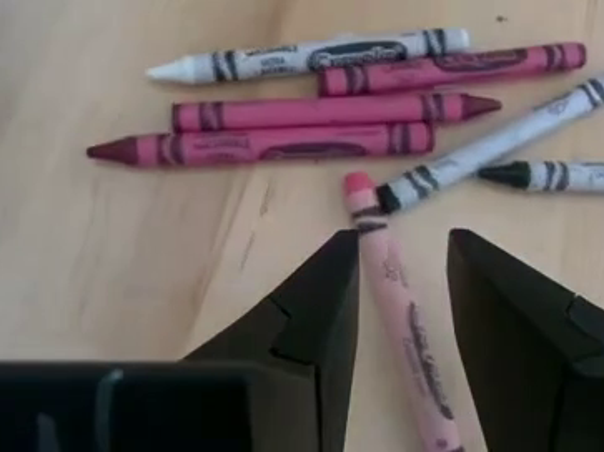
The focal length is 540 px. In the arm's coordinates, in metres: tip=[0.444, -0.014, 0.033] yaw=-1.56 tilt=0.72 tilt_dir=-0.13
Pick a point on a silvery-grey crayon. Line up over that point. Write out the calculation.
Silvery-grey crayon: at (433, 176)
Going straight down, the gripper lands at: (383, 271)
Gap right in the image ≈ 0.013 m
Gap up in the image ≈ 0.025 m
Image right, in the arm's axes = (cos(yaw), sin(yaw)) = (cos(-1.56), sin(-1.56)) = (0.011, -1.000)
Image up, in the arm's axes = (-sin(yaw), cos(yaw)) = (1.000, 0.011)
Move = gap right * image right + gap up * image up = 0.013 * (0.011, -1.000) + 0.025 * (1.000, 0.011) = (0.025, -0.013) m
Goal = tip + move = (0.444, -0.014) + (0.025, -0.013) = (0.469, -0.027) m
Length of the move = sqrt(0.025^2 + (-0.013)^2) = 0.028 m
Already lined up (within 0.02 m)? 0.028 >= 0.02, so no
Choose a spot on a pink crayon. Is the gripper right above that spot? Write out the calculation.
Pink crayon: at (381, 253)
Going straight down, the gripper lands at: (383, 271)
Gap right in the image ≈ -0.001 m
Gap up in the image ≈ 0.004 m
Image right, in the arm's axes = (cos(yaw), sin(yaw)) = (cos(-1.56), sin(-1.56)) = (0.011, -1.000)
Image up, in the arm's axes = (-sin(yaw), cos(yaw)) = (1.000, 0.011)
Move = gap right * image right + gap up * image up = -0.001 * (0.011, -1.000) + 0.004 * (1.000, 0.011) = (0.004, 0.001) m
Goal = tip + move = (0.444, -0.014) + (0.004, 0.001) = (0.448, -0.013) m
Length of the move = sqrt(0.004^2 + 0.001^2) = 0.004 m
Lined up (within 0.02 m)? 0.004 < 0.02, so yes
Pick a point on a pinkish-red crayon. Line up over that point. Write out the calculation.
Pinkish-red crayon: at (458, 68)
Going straight down, the gripper lands at: (383, 271)
Gap right in the image ≈ 0.022 m
Gap up in the image ≈ 0.057 m
Image right, in the arm's axes = (cos(yaw), sin(yaw)) = (cos(-1.56), sin(-1.56)) = (0.011, -1.000)
Image up, in the arm's axes = (-sin(yaw), cos(yaw)) = (1.000, 0.011)
Move = gap right * image right + gap up * image up = 0.022 * (0.011, -1.000) + 0.057 * (1.000, 0.011) = (0.057, -0.021) m
Goal = tip + move = (0.444, -0.014) + (0.057, -0.021) = (0.501, -0.035) m
Length of the move = sqrt(0.057^2 + (-0.021)^2) = 0.061 m
Already lined up (within 0.02 m)? 0.061 >= 0.02, so no
